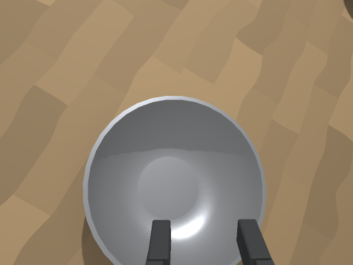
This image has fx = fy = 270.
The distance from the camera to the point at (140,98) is 0.244 m.
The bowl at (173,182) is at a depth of 0.229 m.
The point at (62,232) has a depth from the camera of 0.203 m.
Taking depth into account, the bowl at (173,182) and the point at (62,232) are 0.092 m apart.
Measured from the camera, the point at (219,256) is 0.198 m away.
